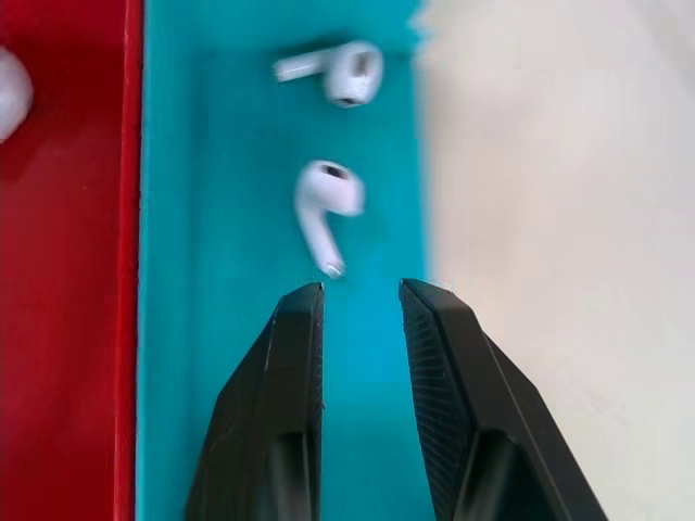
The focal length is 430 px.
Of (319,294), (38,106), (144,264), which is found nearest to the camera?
(319,294)

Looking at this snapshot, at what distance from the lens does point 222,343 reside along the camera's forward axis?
0.508ft

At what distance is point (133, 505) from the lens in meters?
0.118

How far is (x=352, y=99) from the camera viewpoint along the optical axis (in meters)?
0.190

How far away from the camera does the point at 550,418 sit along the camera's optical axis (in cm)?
6.2

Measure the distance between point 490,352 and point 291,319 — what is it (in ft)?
0.109

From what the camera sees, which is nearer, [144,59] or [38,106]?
[144,59]

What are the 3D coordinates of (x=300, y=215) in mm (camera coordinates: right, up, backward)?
(-17, 19, -184)

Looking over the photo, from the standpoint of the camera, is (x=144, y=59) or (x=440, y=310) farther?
(x=144, y=59)

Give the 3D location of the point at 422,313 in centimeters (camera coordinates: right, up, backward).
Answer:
(1.5, -1.0, -7.9)

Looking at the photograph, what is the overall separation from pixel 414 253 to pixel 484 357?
118mm

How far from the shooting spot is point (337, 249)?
0.176 meters

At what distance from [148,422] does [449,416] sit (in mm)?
90

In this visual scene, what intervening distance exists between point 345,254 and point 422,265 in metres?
0.033

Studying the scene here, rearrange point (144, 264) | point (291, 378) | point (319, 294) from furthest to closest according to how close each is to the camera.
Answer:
1. point (144, 264)
2. point (319, 294)
3. point (291, 378)

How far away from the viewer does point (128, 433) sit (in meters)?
0.118

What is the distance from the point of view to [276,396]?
0.201ft

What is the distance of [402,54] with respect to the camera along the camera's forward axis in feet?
0.670

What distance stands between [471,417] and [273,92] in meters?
0.177

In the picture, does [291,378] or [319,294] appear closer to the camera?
[291,378]

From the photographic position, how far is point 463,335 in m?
0.070

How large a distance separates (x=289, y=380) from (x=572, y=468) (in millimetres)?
40

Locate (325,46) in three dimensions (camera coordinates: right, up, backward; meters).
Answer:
(-0.007, 0.099, -0.197)
